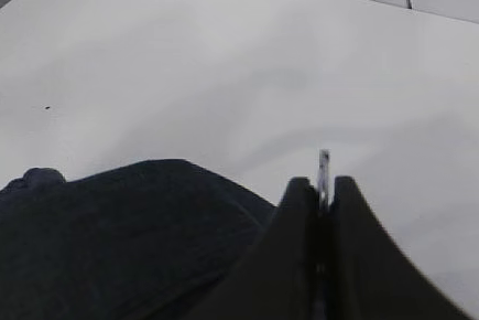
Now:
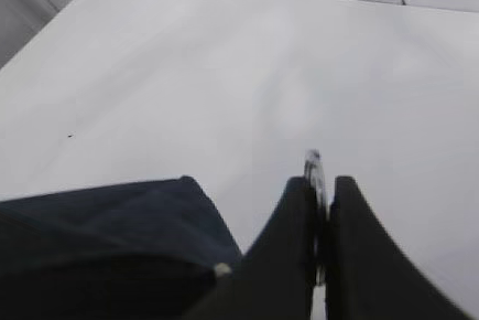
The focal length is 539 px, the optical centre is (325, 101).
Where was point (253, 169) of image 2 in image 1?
[249, 160]
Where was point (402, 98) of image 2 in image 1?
[406, 103]
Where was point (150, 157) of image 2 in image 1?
[139, 137]
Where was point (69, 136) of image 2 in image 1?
[46, 108]
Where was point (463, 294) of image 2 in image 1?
hidden
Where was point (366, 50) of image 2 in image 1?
[371, 50]
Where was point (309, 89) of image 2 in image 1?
[311, 85]
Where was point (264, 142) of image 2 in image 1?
[262, 134]
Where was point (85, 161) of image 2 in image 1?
[67, 135]
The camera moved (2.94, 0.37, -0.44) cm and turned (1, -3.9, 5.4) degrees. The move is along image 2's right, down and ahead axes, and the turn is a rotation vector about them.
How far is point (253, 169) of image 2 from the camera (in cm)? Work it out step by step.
Same point in image 1: (249, 160)
Lens distortion: small
Corrected for the turn = (249, 160) rotated by (-1, 3.9, -5.4) degrees = (292, 174)
Parallax in x = 292 − 253 = 39 px
Pixels from centre = 292 − 325 = -33 px
Depth = (focal length × move right − pixels from centre × move ahead) / parallax = (539 × 2.94 − (-33) × (-0.44)) / 39 = (1584.66 − 14.52) / 39 = 1570.14 / 39 = 40.3 cm
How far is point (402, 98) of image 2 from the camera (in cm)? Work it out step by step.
Same point in image 1: (406, 103)
Lens distortion: small
Corrected for the turn = (406, 103) rotated by (-1, 3.9, -5.4) degrees = (444, 103)
Parallax in x = 444 − 402 = 42 px
Pixels from centre = 444 − 325 = 119 px
Depth = (focal length × move right − pixels from centre × move ahead) / parallax = (539 × 2.94 − 119 × (-0.44)) / 42 = (1584.66 − (-52.36)) / 42 = 1637.02 / 42 = 39.0 cm
